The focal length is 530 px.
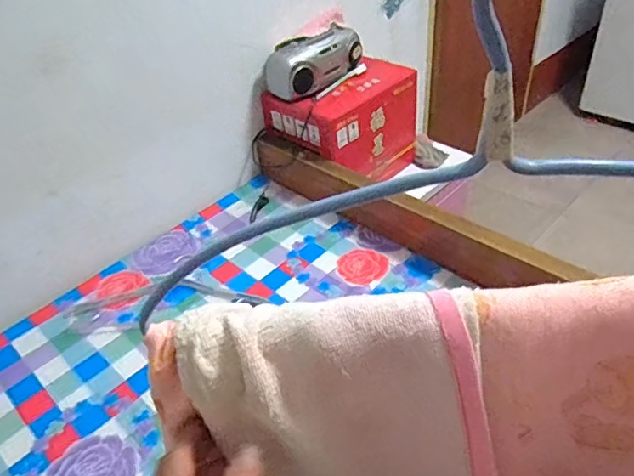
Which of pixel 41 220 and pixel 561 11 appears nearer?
pixel 41 220

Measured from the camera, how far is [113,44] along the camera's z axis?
105.3cm

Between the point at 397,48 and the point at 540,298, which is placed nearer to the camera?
the point at 540,298

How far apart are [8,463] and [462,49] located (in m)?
1.712

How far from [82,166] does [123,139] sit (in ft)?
0.345

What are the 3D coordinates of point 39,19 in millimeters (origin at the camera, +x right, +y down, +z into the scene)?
(-499, -393, 944)

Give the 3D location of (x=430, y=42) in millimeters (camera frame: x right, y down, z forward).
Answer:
(364, -626, 1685)

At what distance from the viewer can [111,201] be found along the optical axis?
115.6 centimetres

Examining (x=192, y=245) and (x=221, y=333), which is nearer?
(x=221, y=333)

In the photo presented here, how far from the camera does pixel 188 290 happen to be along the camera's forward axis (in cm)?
109.9

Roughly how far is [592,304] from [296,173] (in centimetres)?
104.6

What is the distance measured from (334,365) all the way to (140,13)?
38.85 inches

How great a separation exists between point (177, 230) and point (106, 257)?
168mm

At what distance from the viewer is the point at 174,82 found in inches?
45.97

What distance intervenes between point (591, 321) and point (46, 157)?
3.368ft

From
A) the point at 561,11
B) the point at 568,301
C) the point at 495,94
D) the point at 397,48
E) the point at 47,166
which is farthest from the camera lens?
the point at 561,11

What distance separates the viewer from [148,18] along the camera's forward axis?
107.9 cm

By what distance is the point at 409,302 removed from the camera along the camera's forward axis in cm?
31.9

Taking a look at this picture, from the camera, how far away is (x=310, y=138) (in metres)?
1.250

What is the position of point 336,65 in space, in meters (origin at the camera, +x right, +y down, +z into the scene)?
(0.048, -0.417, 1.274)

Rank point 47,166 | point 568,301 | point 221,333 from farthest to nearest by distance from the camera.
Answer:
point 47,166, point 221,333, point 568,301

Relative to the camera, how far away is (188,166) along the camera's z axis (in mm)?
1255

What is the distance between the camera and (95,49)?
3.389 ft
